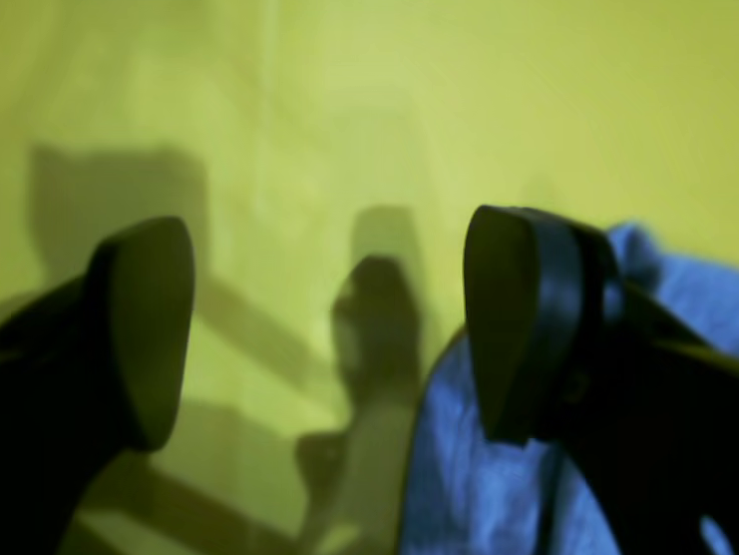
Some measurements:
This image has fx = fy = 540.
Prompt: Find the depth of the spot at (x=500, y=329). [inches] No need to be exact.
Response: 3 in

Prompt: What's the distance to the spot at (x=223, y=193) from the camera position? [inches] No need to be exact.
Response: 6 in

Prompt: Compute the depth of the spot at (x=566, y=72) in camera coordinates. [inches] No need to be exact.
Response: 7 in

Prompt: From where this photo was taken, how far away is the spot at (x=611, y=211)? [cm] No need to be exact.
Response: 18 cm

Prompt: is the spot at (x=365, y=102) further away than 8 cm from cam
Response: Yes

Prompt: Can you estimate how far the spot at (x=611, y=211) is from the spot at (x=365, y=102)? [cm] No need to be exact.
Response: 9 cm

